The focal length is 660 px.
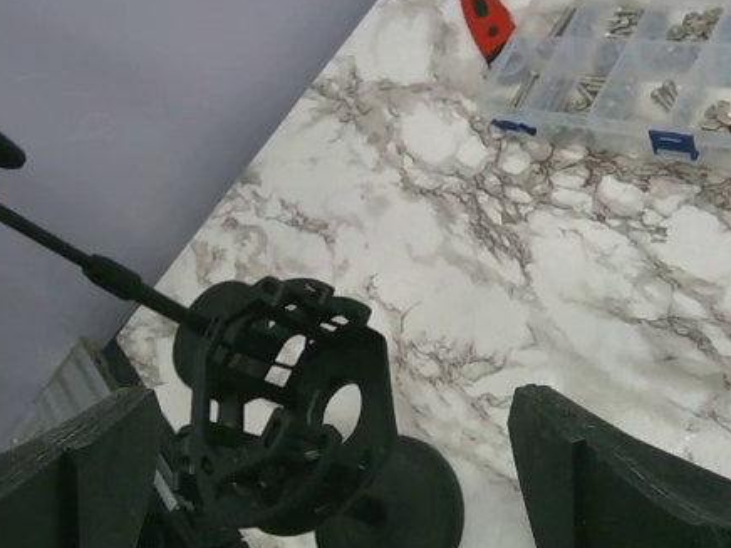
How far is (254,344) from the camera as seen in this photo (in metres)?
0.301

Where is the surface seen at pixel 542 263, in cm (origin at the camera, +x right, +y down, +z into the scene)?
(12.3, -0.7, 46.2)

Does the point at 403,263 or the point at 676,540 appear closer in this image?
the point at 676,540

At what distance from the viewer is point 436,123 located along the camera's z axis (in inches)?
23.05

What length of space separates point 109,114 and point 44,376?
0.303 meters

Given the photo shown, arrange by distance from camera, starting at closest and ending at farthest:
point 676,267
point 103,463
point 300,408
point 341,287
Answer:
point 103,463 → point 300,408 → point 676,267 → point 341,287

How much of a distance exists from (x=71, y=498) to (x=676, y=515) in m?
0.087

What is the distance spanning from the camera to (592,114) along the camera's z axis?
1.522 ft

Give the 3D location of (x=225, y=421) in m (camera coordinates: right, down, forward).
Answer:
(-0.062, 0.065, 0.287)

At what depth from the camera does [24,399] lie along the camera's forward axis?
0.729 metres

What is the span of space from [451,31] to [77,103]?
0.361 m

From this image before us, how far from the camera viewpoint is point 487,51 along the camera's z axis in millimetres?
574

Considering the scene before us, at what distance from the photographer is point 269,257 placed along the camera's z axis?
0.629 meters

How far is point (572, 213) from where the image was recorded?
46.7cm

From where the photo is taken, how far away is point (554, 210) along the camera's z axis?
0.477 meters

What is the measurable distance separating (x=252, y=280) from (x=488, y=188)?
9.52 inches

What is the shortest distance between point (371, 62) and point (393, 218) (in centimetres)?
20.3

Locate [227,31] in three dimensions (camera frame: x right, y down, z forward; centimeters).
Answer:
(-14.2, -24.8, 68.8)

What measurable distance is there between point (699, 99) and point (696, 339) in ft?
0.559

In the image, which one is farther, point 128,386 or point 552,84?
point 128,386

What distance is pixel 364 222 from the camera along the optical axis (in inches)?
22.79

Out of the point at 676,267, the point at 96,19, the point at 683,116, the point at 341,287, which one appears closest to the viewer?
the point at 676,267

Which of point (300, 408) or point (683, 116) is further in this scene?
point (683, 116)
